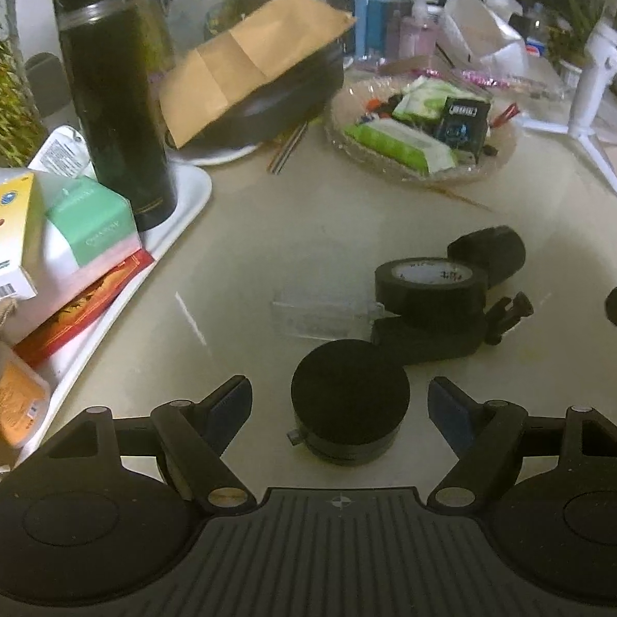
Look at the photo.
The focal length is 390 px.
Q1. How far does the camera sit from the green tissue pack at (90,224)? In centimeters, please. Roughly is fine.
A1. I'd say 23 centimeters.

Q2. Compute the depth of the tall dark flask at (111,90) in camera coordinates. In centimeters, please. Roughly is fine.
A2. About 21 centimeters.

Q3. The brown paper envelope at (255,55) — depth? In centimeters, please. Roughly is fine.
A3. I'd say 31 centimeters.

